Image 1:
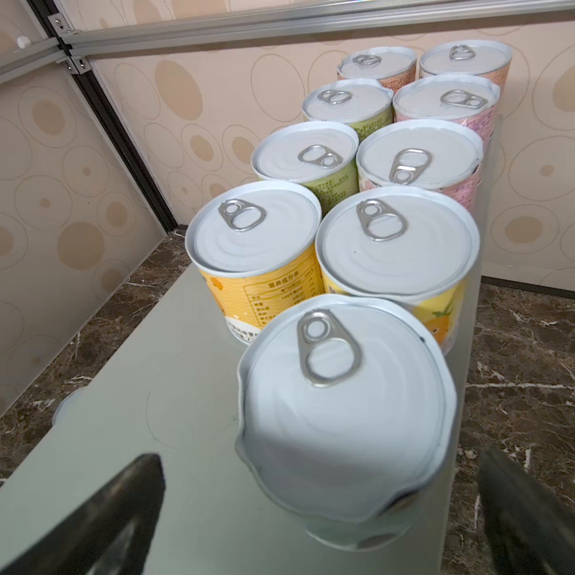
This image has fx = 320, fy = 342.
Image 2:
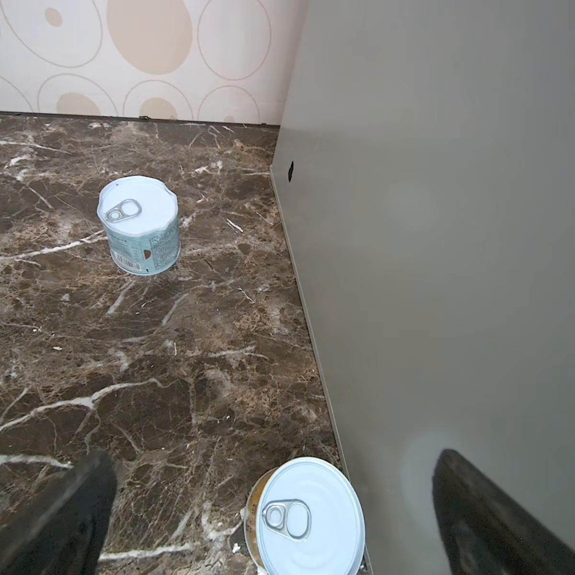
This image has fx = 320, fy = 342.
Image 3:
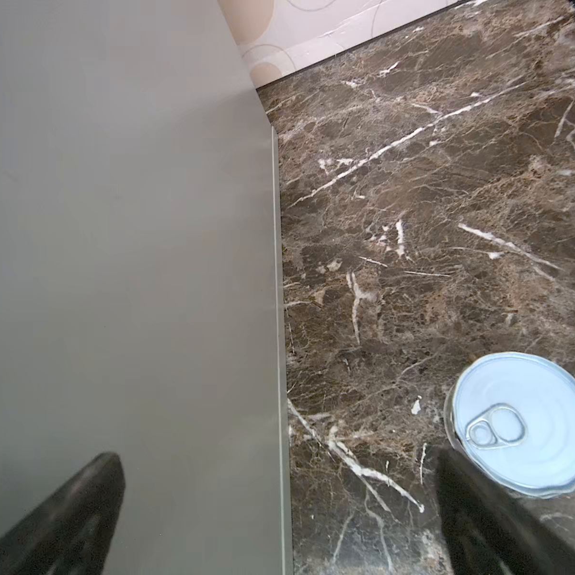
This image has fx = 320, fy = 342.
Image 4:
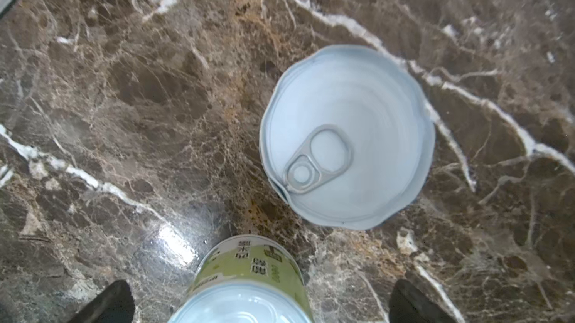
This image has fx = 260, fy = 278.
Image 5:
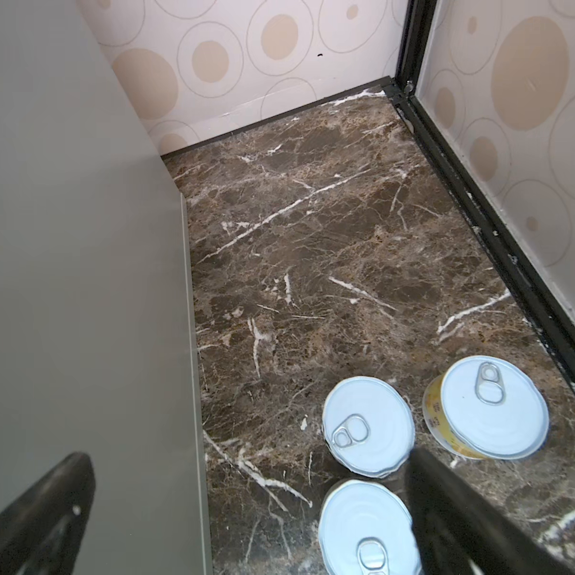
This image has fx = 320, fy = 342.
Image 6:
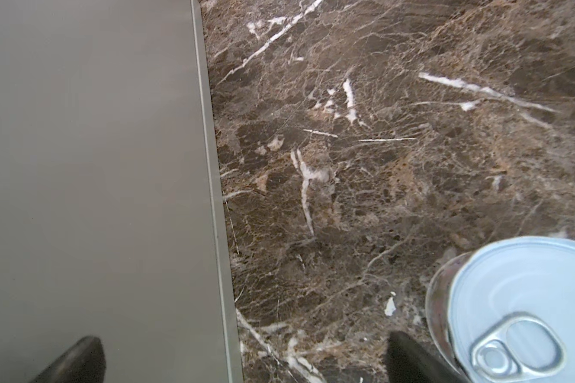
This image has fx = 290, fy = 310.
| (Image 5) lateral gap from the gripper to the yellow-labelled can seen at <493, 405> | 20.4 cm right. |
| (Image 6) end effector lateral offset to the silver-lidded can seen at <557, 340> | 12.8 cm right. |
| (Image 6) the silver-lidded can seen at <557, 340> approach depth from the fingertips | 1.5 cm. |
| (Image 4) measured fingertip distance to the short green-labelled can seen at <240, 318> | 2.5 cm. |
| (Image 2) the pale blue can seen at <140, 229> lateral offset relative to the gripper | 12.1 cm left. |
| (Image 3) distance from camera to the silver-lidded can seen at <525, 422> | 19.2 cm. |
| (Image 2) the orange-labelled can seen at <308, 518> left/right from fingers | 2.6 cm right. |
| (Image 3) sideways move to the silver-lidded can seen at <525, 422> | 15.0 cm right. |
